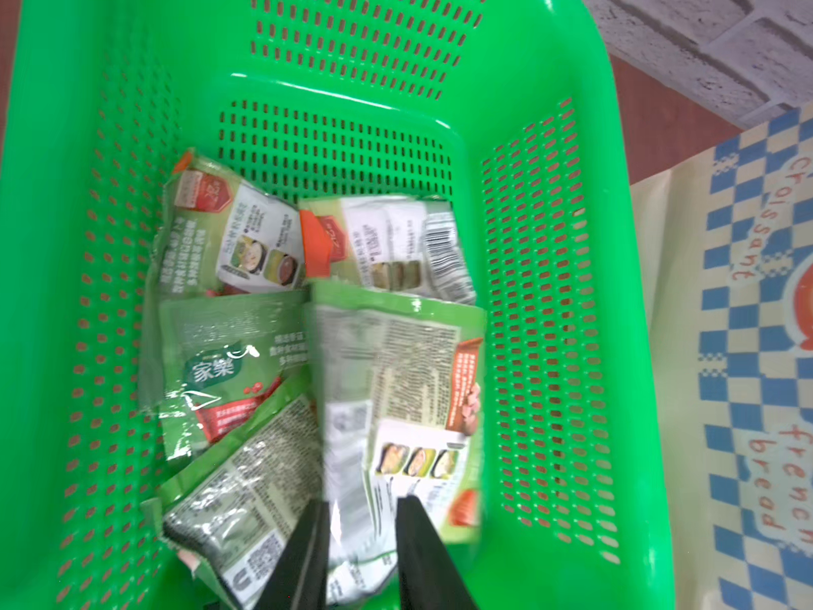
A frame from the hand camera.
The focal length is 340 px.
From the jaws, how far left or right is the green basket @ <456, 100> (m)? Answer in a sentence.
Answer:
Measured left/right from the fingertips, the green basket @ <456, 100> sits 0.066 metres right.
find the forward offset of the green basket @ <456, 100> from the fingertips along the gripper's axis
Report lengths in m. Answer in a sentence.
Answer:
Depth-wise, along the approach, the green basket @ <456, 100> lies in front of the fingers by 0.225 metres.
In the eye-in-hand camera, how far vertically is the green basket @ <456, 100> from the gripper's approach line (m)? Answer in a sentence.
Answer:
In the wrist view, the vertical jog that puts the tool tip in line with the green basket @ <456, 100> is 0.105 metres up.
